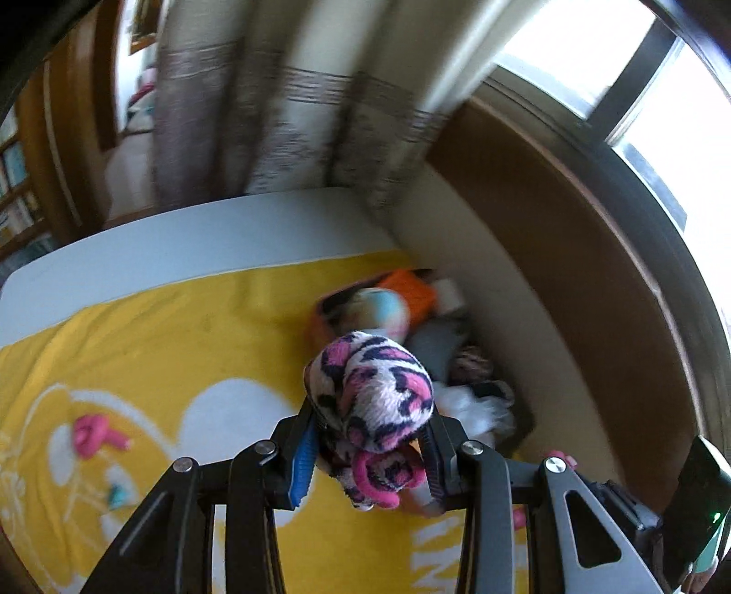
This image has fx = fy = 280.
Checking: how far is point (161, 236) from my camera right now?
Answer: Roughly 12.8 in from the viewpoint.
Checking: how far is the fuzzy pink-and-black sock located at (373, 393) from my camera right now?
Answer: Roughly 3.2 in from the viewpoint.
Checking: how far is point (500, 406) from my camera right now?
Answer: Roughly 9.7 in from the viewpoint.
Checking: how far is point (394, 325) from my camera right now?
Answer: Roughly 9.5 in from the viewpoint.
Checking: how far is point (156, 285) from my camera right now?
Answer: Roughly 11.2 in from the viewpoint.
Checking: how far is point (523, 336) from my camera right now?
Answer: Roughly 11.6 in from the viewpoint.
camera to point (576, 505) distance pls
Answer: Its depth is about 1.8 in.
